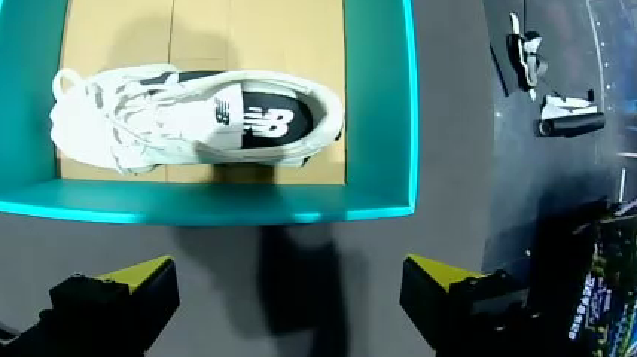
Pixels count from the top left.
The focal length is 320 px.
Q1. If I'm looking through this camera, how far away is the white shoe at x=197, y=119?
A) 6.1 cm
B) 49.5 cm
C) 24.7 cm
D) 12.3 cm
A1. C

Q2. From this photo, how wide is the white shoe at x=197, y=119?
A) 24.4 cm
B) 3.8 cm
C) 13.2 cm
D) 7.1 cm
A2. D

